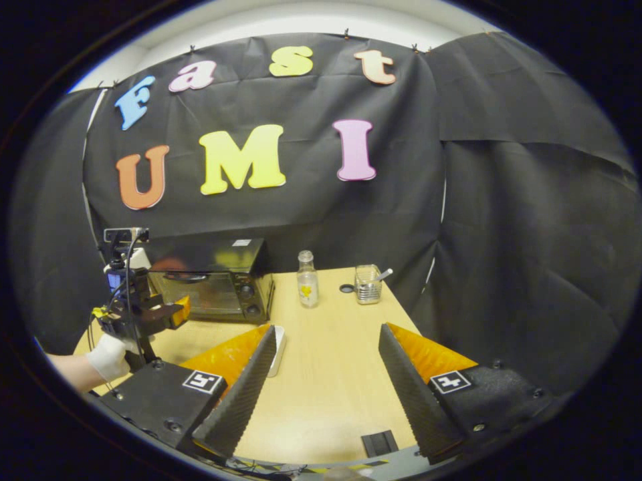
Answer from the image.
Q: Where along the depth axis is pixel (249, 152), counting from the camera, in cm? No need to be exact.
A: ~76 centimetres
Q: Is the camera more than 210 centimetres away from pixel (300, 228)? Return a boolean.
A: False
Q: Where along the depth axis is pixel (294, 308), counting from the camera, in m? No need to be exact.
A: ~0.62 metres
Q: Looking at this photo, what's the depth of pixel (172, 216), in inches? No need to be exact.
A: ~30 inches
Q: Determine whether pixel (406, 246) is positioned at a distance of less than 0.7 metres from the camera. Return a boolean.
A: False
